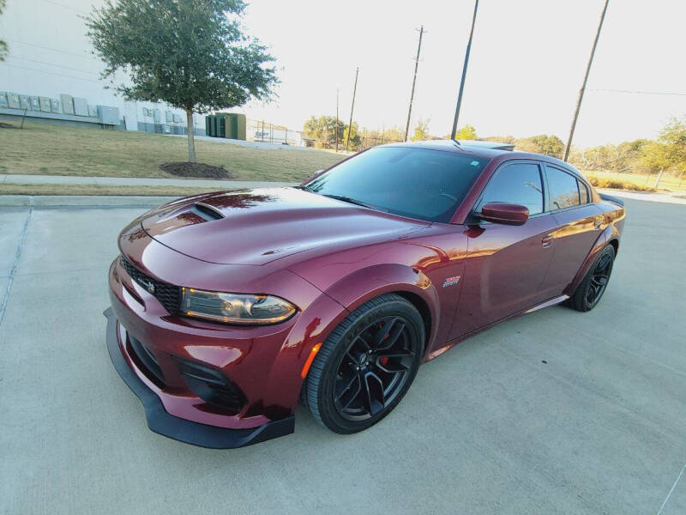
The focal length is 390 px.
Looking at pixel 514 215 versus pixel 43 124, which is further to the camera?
pixel 43 124

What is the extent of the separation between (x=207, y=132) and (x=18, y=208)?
133 feet

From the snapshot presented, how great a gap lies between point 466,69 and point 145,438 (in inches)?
749

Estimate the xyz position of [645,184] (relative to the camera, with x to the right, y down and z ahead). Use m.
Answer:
(24.79, -6.01, 31.58)

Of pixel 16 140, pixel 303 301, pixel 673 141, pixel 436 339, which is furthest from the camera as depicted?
pixel 673 141

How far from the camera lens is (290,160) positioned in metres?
21.0

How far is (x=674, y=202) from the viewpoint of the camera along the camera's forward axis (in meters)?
18.8

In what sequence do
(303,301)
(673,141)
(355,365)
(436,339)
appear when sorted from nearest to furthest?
1. (303,301)
2. (355,365)
3. (436,339)
4. (673,141)

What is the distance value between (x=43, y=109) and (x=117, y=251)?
120 feet

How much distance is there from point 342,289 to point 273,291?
33 cm

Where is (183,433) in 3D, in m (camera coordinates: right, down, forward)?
(-0.68, 0.74, 1.63)

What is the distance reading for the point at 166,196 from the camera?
7.80 metres

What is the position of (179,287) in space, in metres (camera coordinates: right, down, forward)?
(-0.72, 0.13, 1.71)

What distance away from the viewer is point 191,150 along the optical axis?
41.2 ft

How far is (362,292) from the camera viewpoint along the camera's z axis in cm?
184

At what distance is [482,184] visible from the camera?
104 inches

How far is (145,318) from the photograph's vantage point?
5.75ft

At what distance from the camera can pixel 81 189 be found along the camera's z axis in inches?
284

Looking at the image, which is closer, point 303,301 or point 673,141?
point 303,301

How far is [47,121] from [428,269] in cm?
4000

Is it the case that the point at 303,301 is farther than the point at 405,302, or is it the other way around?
the point at 405,302

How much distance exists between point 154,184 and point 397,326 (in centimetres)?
868

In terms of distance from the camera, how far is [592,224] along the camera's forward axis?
366 cm
